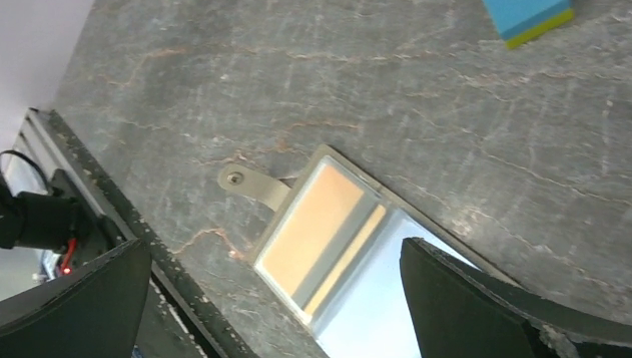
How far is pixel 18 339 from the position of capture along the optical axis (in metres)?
0.07

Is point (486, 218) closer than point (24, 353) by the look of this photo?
No

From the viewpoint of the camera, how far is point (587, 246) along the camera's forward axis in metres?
0.21

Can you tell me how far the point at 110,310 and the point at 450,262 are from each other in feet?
0.30

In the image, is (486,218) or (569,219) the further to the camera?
(486,218)

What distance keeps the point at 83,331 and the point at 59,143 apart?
1.940 feet

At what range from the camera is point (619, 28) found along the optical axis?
0.720 feet

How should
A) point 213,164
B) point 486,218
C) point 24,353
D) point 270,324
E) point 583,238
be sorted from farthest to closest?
point 213,164 > point 270,324 > point 486,218 > point 583,238 > point 24,353

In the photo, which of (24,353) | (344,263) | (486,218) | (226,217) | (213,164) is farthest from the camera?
(213,164)

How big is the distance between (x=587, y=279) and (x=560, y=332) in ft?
0.51

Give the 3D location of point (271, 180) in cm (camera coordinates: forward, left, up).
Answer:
(32.2, 3.3, -0.1)

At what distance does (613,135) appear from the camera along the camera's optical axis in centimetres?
21.0

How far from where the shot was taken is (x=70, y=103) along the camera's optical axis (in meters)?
0.59

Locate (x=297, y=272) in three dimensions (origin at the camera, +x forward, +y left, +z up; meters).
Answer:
(0.285, 0.012, -0.062)

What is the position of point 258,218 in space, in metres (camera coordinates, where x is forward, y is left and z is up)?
(0.328, 0.044, -0.030)

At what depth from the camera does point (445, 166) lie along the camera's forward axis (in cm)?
25.3

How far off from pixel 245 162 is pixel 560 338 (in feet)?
0.99

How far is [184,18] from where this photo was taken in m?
0.45

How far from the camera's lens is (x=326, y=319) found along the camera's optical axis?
26.3 centimetres

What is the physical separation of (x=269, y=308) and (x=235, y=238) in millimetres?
65

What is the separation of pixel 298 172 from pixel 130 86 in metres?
0.29

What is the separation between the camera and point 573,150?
0.22 metres

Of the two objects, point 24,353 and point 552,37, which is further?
point 552,37
